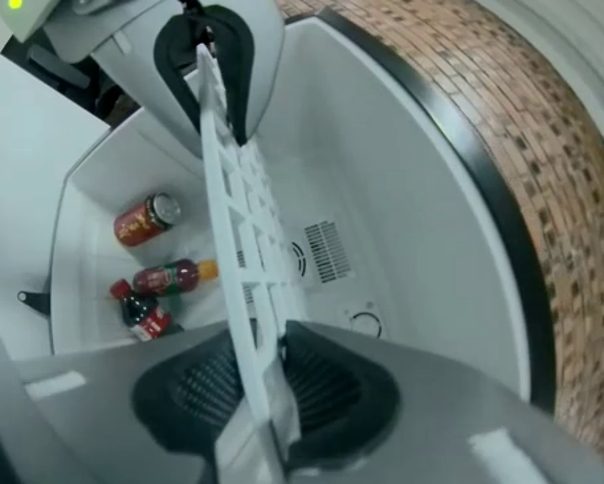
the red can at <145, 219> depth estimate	10 inches.
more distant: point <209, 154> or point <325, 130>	Point <325, 130>.
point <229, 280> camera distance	3 inches.
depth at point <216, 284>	13 inches.
